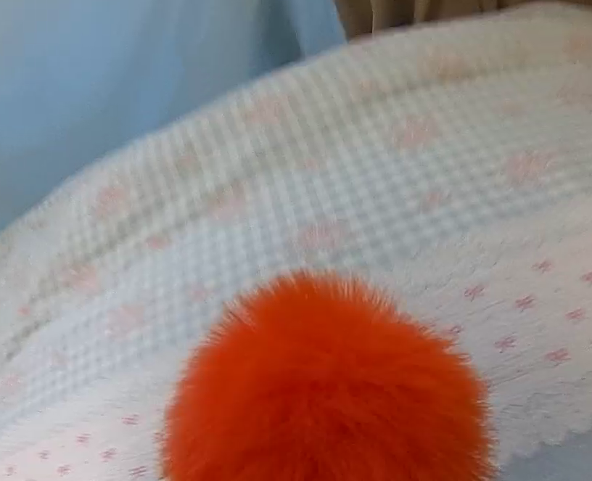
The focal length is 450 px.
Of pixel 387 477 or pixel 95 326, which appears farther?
pixel 95 326

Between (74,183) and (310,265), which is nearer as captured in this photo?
(310,265)

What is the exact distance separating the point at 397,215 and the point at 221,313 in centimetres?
16.0

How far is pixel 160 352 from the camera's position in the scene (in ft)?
1.141

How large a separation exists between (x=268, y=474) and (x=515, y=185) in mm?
342

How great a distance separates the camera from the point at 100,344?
0.379 m

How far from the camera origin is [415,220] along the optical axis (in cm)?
34.6

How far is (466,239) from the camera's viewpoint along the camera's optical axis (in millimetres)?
320

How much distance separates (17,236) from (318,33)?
23.20 inches

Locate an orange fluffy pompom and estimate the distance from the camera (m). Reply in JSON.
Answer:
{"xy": [329, 459], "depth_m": 0.065}

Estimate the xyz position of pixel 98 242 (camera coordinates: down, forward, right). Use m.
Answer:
(-0.007, 0.459, -0.216)

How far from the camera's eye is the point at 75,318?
416mm

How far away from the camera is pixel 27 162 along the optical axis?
771 millimetres

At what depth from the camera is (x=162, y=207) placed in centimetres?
45.3

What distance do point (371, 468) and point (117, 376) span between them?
13.30 inches

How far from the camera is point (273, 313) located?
3.45 inches

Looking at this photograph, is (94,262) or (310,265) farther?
(94,262)

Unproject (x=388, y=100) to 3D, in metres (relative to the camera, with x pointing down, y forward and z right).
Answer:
(-0.148, 0.440, 0.091)
